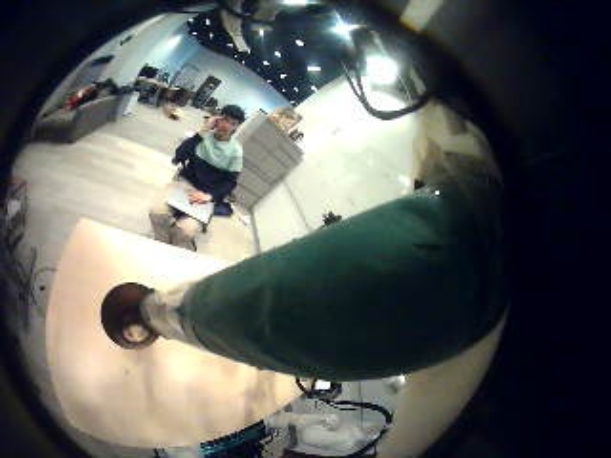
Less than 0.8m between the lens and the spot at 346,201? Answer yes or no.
No.
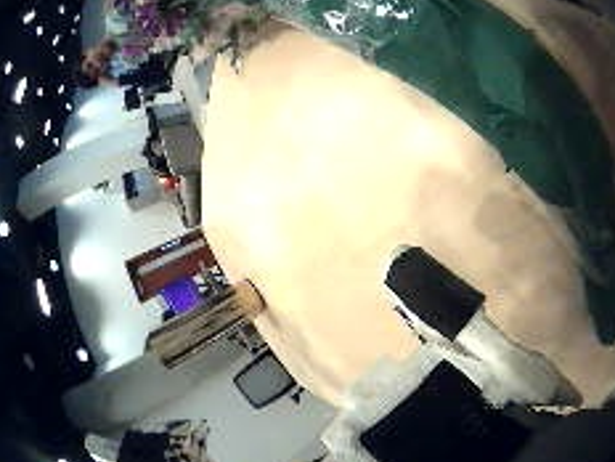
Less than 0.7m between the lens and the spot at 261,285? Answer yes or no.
Yes.
